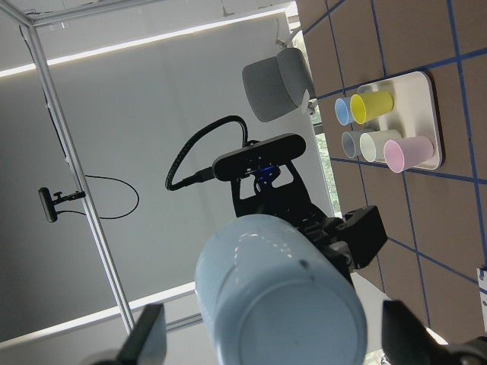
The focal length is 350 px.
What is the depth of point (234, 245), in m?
0.199
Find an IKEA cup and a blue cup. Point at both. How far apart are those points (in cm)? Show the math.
IKEA cup: at (405, 153), depth ≈ 77.3 cm
Blue cup: at (342, 104), depth ≈ 97.9 cm
Difference across the image ≈ 17.3 cm
Depth difference = 97.9 − 77.3 = 20.6 cm
Total distance = √(difference across the image² + depth difference²) = √(17.3² + 20.6²) = 26.9 cm
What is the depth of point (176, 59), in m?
2.374
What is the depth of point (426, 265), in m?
0.952
